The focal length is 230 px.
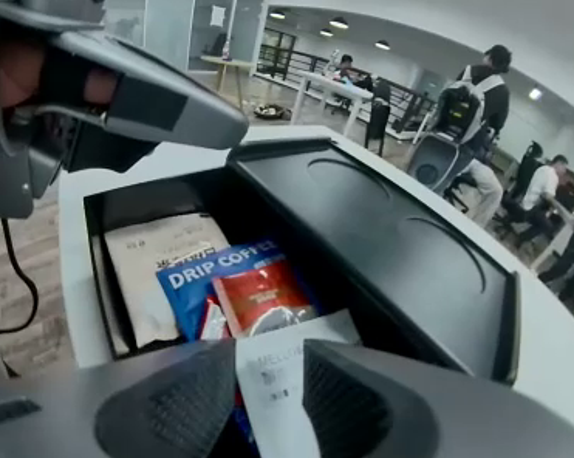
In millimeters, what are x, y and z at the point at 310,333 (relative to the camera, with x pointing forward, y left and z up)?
(131, -14, -61)

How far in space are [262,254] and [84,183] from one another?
23.1 centimetres

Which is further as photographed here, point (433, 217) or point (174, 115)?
point (433, 217)

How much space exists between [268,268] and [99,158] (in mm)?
135

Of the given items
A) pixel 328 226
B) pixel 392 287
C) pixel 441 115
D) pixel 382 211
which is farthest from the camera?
pixel 441 115

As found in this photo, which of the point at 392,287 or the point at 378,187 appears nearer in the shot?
the point at 392,287

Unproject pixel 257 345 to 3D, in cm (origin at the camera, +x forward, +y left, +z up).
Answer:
(12.0, 1.6, -6.4)

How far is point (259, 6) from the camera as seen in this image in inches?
155.34

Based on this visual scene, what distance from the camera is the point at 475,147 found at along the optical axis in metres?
1.39

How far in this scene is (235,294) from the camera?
0.14 m

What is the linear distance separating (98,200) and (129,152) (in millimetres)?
41

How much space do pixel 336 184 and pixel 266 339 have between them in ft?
0.45

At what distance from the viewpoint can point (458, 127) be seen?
52.73 inches

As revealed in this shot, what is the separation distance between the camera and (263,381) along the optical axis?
10.9 cm

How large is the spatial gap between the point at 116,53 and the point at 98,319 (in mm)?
155

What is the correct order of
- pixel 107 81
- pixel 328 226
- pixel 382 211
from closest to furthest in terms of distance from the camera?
1. pixel 107 81
2. pixel 328 226
3. pixel 382 211

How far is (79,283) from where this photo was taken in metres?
0.14

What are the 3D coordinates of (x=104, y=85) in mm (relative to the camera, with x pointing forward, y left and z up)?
(70, 74, 59)

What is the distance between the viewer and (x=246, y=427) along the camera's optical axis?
0.331ft

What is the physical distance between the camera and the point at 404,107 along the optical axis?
13.181 feet

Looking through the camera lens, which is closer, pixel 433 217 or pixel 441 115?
pixel 433 217

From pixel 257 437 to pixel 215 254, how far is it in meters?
0.11

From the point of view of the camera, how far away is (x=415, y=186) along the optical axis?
45.0 cm
